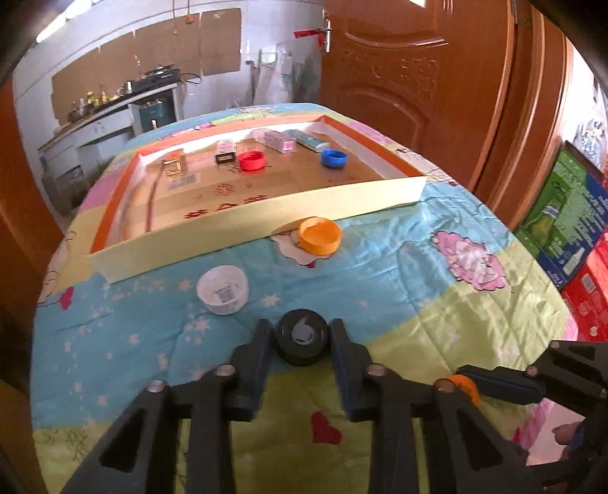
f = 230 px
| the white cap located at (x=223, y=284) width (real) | 3 cm |
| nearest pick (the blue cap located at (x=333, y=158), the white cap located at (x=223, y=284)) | the white cap |
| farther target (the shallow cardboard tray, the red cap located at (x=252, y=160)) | the red cap |
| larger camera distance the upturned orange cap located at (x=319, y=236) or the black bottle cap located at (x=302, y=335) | the upturned orange cap |
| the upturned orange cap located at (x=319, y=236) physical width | 3 cm |
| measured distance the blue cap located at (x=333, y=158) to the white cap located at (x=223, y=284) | 18 cm |
